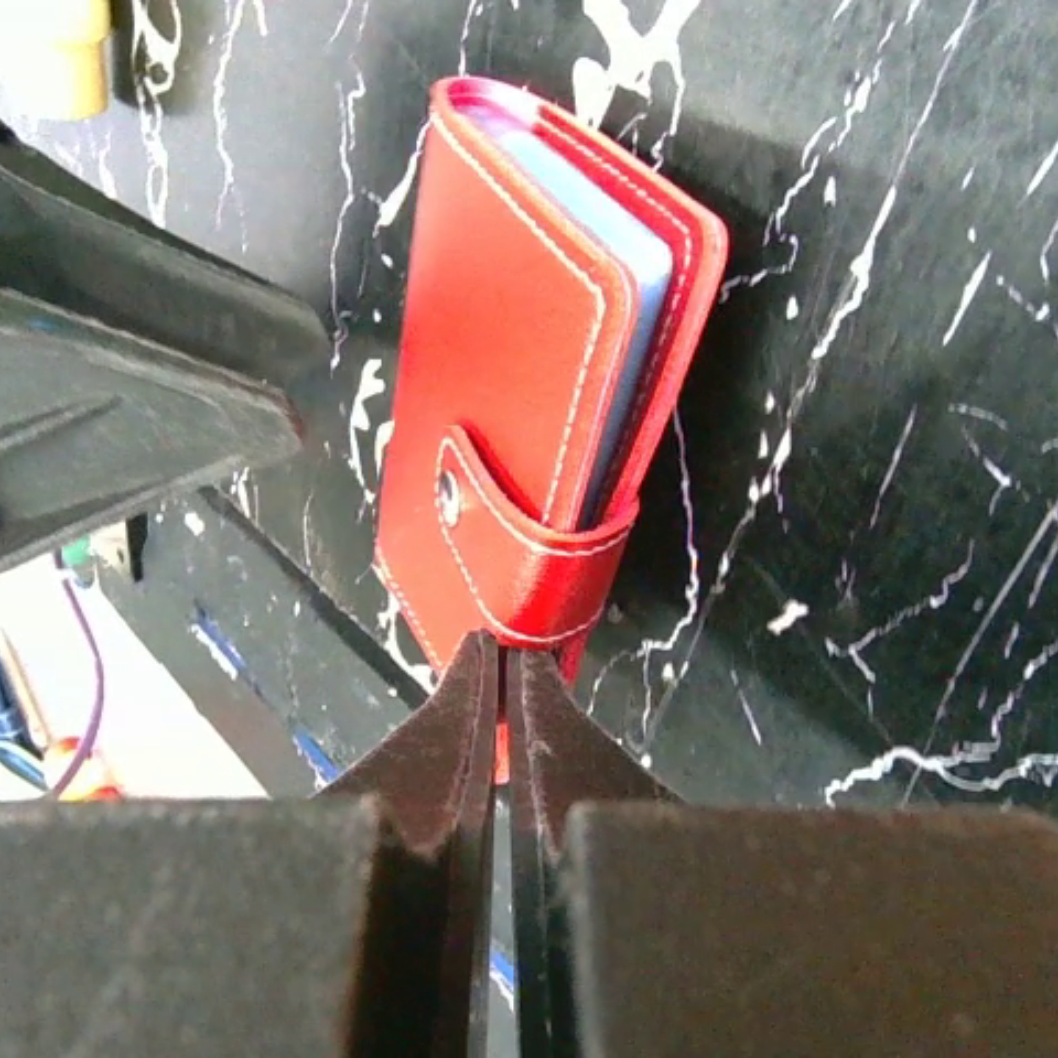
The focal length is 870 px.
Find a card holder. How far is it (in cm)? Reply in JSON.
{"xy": [521, 309], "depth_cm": 12.0}
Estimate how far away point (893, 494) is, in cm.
12.8
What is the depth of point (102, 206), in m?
0.188
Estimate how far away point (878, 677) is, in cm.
13.9
